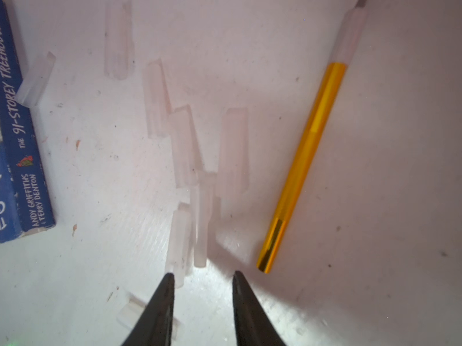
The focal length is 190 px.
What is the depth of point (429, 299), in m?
0.081
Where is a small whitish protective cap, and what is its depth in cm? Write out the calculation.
Pixel: (34, 83)
Opposite edges: (23, 105), (49, 51)
Apparent size = sqrt((49 - 23)^2 + (105 - 51)^2) = 60 px
Physical size ≈ 4.9 cm
Depth = focal length * physical size / apparent size = 190 * 4.9 / 60 = 15.5 cm
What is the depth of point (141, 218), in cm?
13.2
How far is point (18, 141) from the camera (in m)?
0.158
